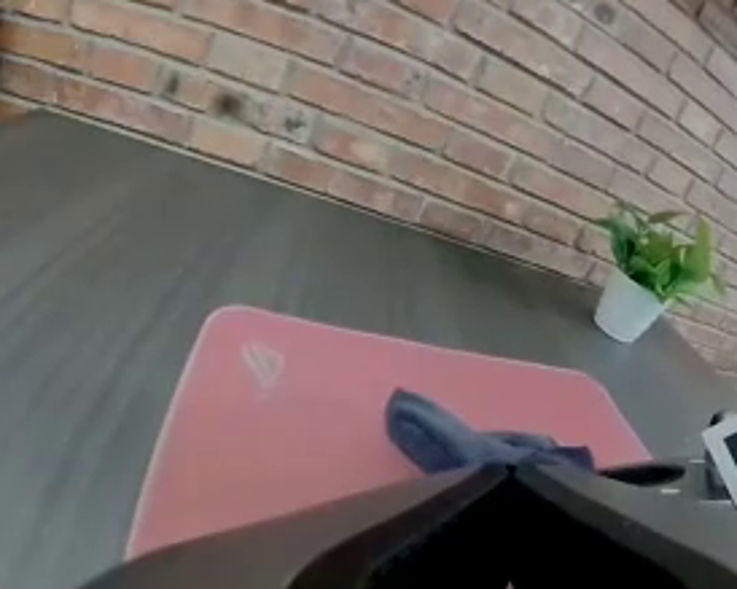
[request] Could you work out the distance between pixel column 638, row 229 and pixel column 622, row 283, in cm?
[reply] 9.1 cm.
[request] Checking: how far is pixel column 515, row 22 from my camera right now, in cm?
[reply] 49.0 cm.
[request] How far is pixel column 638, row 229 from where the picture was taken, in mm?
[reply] 509 mm.
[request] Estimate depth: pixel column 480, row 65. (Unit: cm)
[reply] 52.6 cm.
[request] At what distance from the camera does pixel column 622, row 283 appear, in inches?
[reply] 20.0 in.
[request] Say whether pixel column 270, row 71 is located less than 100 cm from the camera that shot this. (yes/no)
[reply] Yes.
